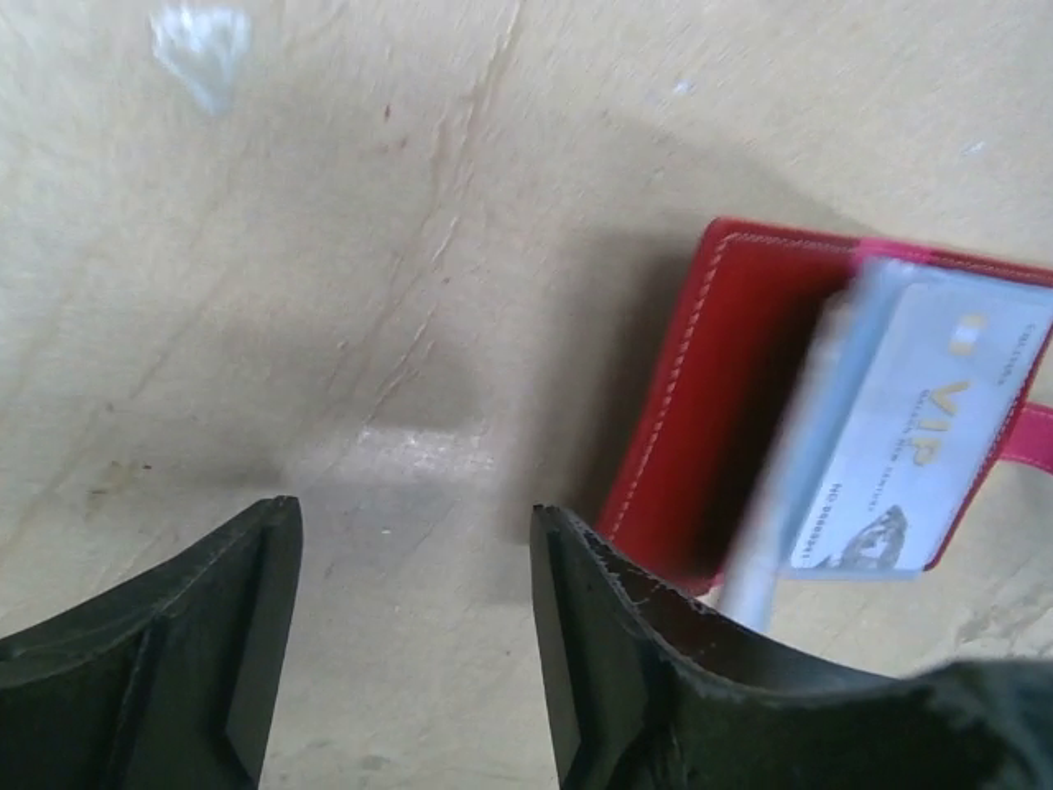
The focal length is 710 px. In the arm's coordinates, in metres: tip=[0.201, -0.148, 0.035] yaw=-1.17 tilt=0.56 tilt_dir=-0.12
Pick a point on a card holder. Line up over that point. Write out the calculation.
Card holder: pixel (767, 272)
Where the gripper would land: (389, 467)
Error right in the picture ≈ 0.092 m
Error up in the picture ≈ 0.045 m
Picture right, in the arm's axes = (cos(yaw), sin(yaw)) = (cos(-1.17), sin(-1.17)) = (0.390, -0.921)
Picture up, in the arm's axes = (-sin(yaw), cos(yaw)) = (0.921, 0.390)
Move = error right * picture right + error up * picture up = 0.092 * (0.390, -0.921) + 0.045 * (0.921, 0.390) = (0.077, -0.067) m
Target = tip + move = (0.201, -0.148) + (0.077, -0.067) = (0.278, -0.215) m
Length of the move = sqrt(0.077^2 + (-0.067)^2) = 0.102 m
Lined up before moving (within 0.02 m)? 0.102 >= 0.02, so no
